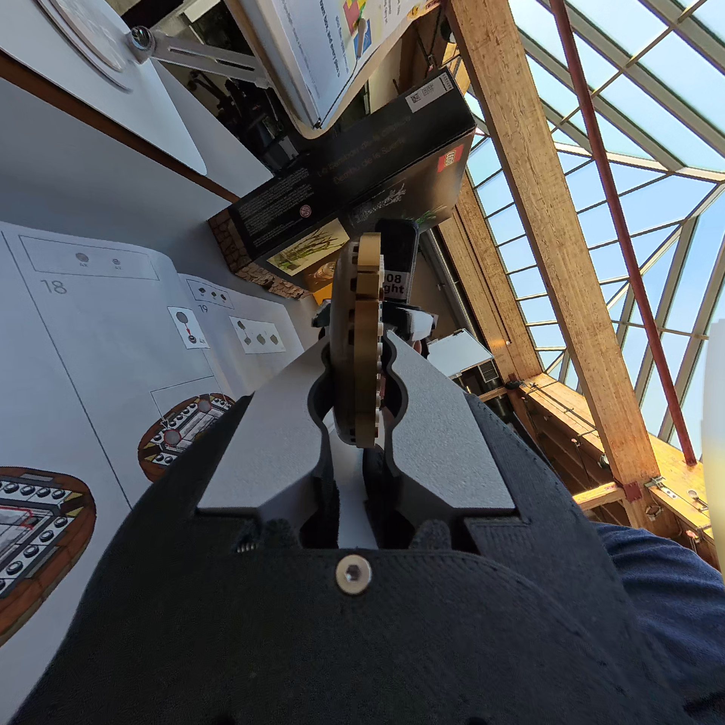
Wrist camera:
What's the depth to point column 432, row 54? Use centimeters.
481.6 centimeters.
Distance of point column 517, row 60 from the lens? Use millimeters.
3613 millimeters.
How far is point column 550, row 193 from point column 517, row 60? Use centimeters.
154.6 centimeters.
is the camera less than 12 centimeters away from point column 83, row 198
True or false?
False.
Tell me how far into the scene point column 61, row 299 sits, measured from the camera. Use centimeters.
13.4 centimeters.
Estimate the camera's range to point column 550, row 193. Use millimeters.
3941 millimeters.
